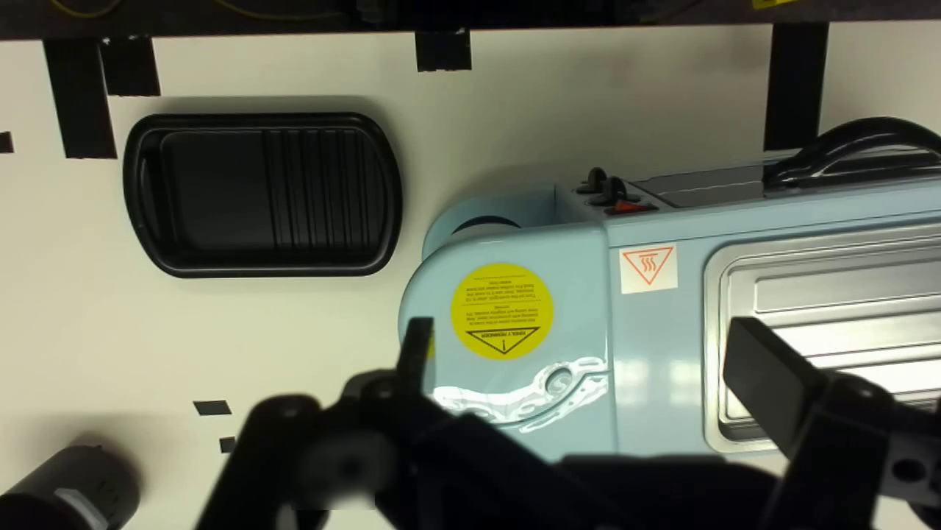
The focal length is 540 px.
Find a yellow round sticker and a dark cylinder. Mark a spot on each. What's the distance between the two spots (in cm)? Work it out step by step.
Yellow round sticker: pixel (501, 312), depth ≈ 34.3 cm
Dark cylinder: pixel (81, 482), depth ≈ 56.6 cm
Difference in the image plane ≈ 47.1 cm
Depth difference = 56.6 - 34.3 = 22.3 cm
Straight-line distance = sqrt(difference in the image plane^2 + depth difference^2) = sqrt(47.1^2 + 22.3^2) = 52.1 cm
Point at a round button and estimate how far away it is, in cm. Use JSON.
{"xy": [559, 380], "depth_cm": 35.4}
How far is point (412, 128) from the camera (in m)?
0.518
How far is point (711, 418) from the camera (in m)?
0.364
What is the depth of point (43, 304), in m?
0.580
